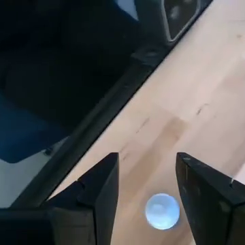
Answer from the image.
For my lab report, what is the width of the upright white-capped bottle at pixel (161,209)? 2.2cm
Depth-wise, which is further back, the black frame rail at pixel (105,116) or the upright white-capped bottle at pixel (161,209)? the black frame rail
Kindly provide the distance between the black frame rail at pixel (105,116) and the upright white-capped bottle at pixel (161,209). 8.2cm
